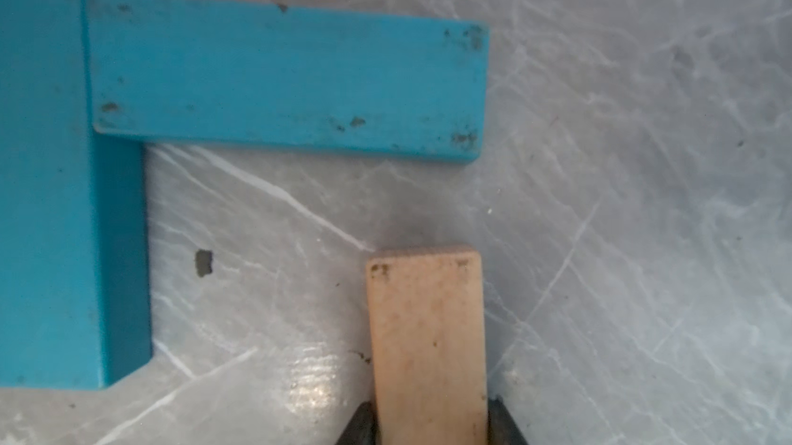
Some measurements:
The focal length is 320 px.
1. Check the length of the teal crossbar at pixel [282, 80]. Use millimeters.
Somewhere around 90 millimeters.
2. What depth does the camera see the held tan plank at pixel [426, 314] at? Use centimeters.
Depth: 8.0 centimeters.
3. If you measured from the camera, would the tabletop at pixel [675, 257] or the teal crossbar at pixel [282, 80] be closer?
Pretty sure it's the teal crossbar.
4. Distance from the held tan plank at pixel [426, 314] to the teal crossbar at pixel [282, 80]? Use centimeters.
Estimated: 6.2 centimeters.
